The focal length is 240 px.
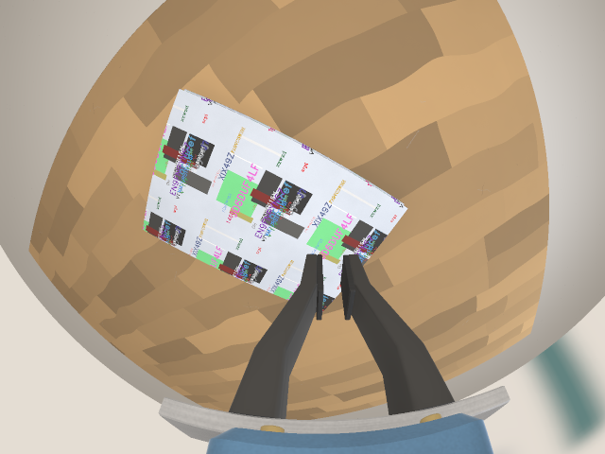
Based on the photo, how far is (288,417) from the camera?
506 millimetres

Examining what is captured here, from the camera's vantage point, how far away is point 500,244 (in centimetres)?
23.6

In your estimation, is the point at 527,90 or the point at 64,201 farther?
the point at 64,201

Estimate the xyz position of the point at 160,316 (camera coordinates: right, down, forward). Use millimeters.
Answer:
(-223, 140, 318)

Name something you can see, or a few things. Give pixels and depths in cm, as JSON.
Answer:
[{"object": "book", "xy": [260, 200], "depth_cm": 21.1}]

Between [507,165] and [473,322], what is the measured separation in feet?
0.838

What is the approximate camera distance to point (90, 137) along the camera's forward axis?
189 millimetres

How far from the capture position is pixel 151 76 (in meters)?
0.165

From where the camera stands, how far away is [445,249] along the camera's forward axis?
24.1 cm

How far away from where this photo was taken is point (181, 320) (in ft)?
1.039

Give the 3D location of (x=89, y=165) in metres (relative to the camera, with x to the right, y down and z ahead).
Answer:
(-0.256, -0.074, 0.205)

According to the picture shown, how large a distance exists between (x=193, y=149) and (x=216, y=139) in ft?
0.081

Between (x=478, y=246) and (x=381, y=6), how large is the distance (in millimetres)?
274

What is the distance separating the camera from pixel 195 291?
28.4 cm

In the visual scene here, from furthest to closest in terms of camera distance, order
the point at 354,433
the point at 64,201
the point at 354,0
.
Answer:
the point at 64,201 > the point at 354,0 > the point at 354,433

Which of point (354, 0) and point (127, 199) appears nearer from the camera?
point (354, 0)

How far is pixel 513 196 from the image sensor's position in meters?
0.205

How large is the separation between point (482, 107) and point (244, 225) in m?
0.259
